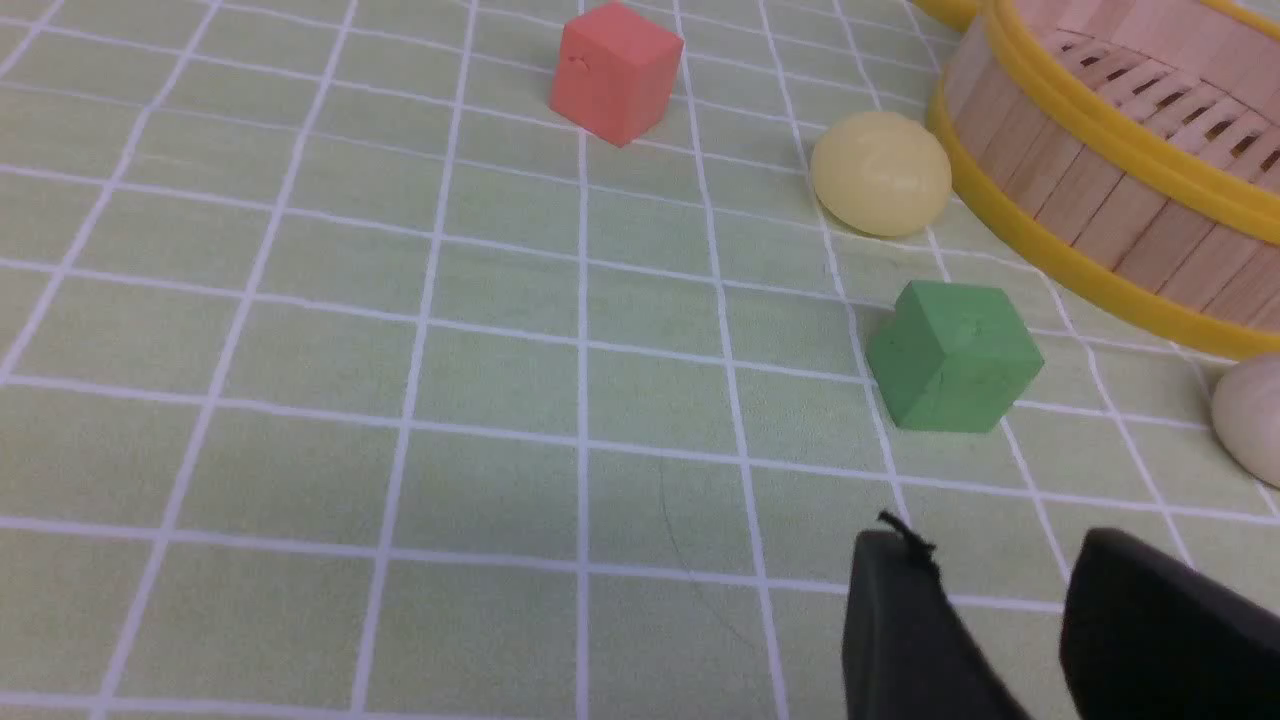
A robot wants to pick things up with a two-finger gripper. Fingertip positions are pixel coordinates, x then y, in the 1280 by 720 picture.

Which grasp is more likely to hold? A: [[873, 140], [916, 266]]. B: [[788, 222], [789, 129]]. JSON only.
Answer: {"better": "A", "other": "slips"}

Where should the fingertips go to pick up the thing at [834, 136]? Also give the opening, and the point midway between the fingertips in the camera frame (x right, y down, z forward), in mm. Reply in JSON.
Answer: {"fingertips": [[786, 144], [945, 253]], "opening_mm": 78, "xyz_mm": [86, -69, 356]}

